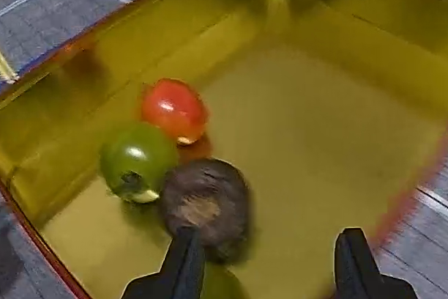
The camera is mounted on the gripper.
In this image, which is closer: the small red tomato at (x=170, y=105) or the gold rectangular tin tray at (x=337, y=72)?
small red tomato

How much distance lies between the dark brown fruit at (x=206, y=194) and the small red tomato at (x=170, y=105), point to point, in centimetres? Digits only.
5.6

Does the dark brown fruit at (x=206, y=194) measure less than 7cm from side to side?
yes

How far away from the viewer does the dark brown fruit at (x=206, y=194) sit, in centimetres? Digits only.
18.1

